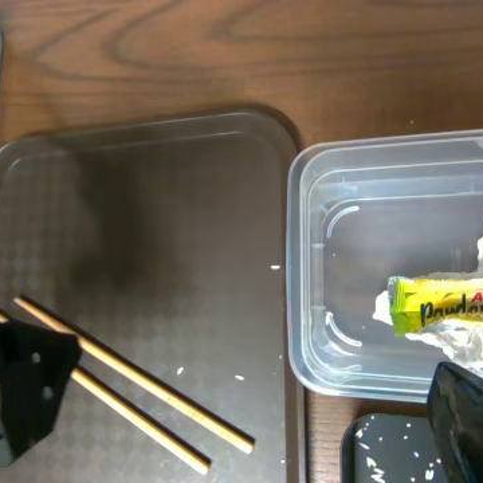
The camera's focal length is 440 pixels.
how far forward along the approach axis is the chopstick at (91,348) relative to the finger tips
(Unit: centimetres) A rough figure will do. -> 22
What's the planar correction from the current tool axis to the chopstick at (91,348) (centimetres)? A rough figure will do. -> 10 to the left, then 16 down
